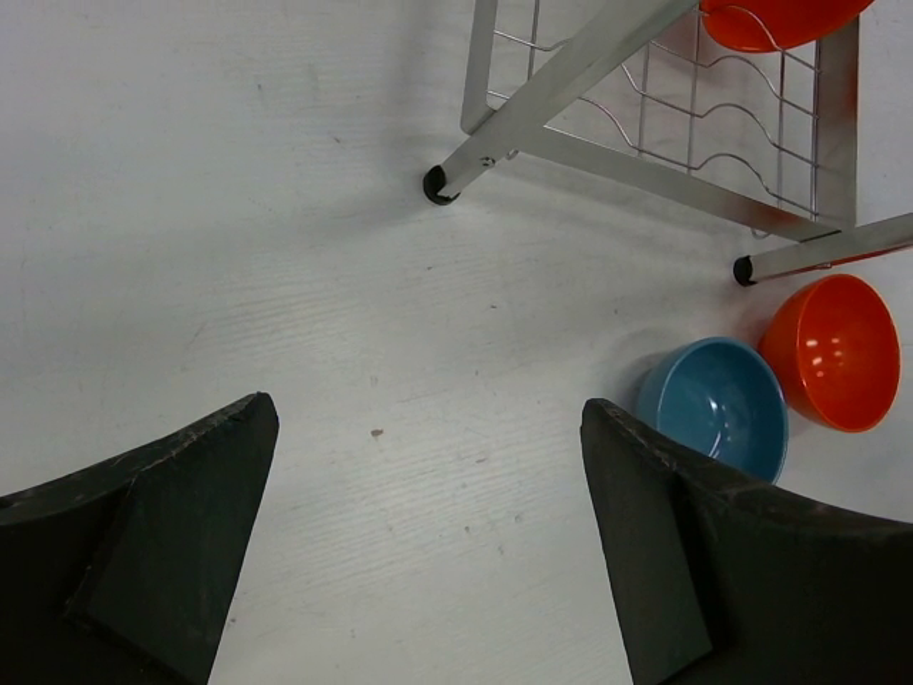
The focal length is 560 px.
Which side of the image, left or right, is nearer to the orange bowl seen at 829,343? Right.
Which half of the photo, left or right, would you crop off to keep the blue bowl seen at 711,398? Left.
